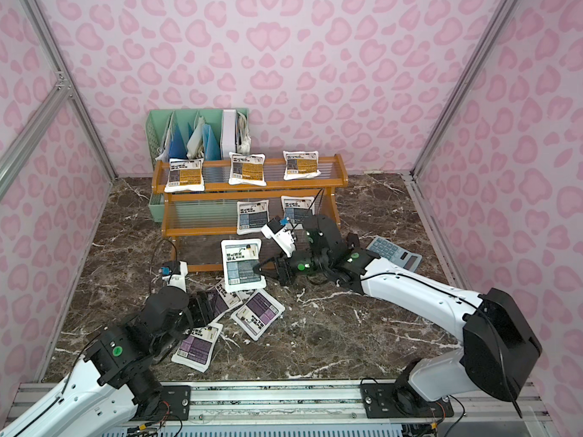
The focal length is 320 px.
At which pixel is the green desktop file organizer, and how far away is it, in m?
(208, 134), 0.991 m
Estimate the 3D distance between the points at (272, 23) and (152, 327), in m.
0.805
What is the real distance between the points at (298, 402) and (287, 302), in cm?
24.2
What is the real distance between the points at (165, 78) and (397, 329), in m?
0.987
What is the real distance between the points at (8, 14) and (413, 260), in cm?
124.2
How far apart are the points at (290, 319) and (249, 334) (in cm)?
12.0
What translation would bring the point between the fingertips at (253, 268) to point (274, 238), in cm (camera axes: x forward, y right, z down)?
-5.1, 4.5, -8.0
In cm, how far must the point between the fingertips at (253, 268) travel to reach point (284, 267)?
10.6
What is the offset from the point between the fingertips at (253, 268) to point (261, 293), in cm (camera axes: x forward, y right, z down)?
15.1, 2.6, 10.3
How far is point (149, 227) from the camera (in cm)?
109.0
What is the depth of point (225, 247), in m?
0.779
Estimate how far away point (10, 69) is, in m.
0.759
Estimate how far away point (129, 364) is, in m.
0.500
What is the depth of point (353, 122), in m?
1.104
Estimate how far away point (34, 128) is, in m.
0.798
